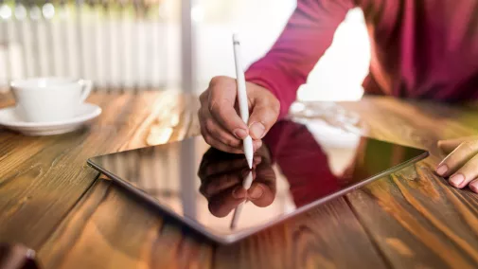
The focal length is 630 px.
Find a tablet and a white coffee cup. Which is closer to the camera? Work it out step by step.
Tablet: at (273, 177), depth ≈ 66.6 cm
White coffee cup: at (49, 98), depth ≈ 87.8 cm
Depths: 66.6 < 87.8
Answer: tablet
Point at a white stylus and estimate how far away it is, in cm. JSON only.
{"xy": [242, 98], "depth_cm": 73.7}
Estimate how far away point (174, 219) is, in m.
0.59
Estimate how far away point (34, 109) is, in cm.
88.0
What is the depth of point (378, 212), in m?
0.63
